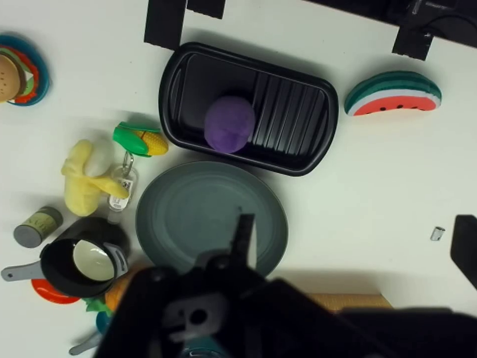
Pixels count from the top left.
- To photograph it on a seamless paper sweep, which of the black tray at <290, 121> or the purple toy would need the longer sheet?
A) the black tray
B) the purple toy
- A) the black tray
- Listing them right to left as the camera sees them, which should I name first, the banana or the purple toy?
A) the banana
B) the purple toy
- B) the purple toy
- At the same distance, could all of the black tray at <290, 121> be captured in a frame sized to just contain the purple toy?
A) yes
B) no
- B) no
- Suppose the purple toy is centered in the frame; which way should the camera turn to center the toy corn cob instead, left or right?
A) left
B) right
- A) left
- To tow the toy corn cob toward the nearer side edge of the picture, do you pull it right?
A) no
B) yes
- A) no
